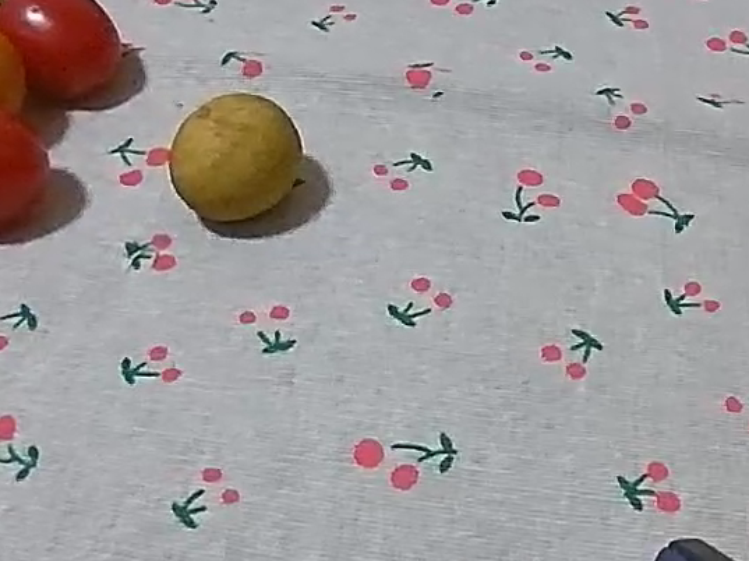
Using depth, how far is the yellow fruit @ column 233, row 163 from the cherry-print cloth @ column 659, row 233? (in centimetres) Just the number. 9.8
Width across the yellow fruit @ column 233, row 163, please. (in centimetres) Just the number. 2.9
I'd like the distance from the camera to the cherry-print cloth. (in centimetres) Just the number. 23.2
